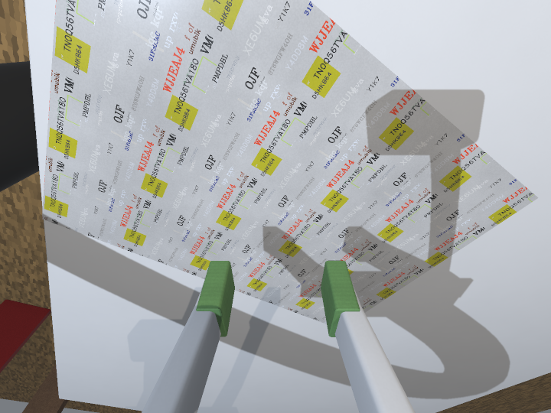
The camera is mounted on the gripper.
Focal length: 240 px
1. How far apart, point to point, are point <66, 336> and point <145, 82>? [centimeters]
32.8 cm
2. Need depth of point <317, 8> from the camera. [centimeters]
10.8 cm
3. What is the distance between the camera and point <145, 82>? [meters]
0.126 m
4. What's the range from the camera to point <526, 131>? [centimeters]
13.9 cm
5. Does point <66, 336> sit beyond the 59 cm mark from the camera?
no
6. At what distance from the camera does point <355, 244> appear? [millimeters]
193 mm
